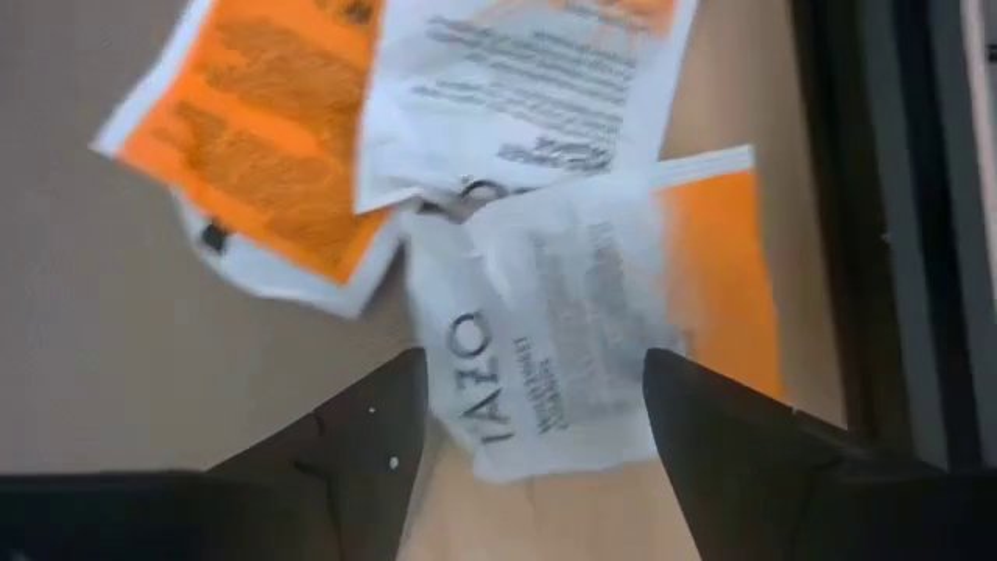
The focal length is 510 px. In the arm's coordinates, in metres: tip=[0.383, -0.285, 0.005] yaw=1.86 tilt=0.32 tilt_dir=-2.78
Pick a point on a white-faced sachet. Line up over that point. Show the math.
White-faced sachet: pixel (561, 334)
Where the gripper would land: (541, 364)
Gap right in the image ≈ 0.005 m
Gap up in the image ≈ 0.007 m
Image right, in the arm's axes = (cos(yaw), sin(yaw)) = (cos(1.86), sin(1.86)) = (-0.285, 0.958)
Image up, in the arm's axes = (-sin(yaw), cos(yaw)) = (-0.958, -0.285)
Move = gap right × image right + gap up × image up = 0.005 × (-0.285, 0.958) + 0.007 × (-0.958, -0.285) = (-0.008, 0.003) m
Target = tip + move = (0.383, -0.285) + (-0.008, 0.003) = (0.375, -0.282) m
Length of the move = √((-0.008)² + 0.003²) = 0.009 m
Lined up already (within 0.02 m)? 0.009 < 0.02, so yes
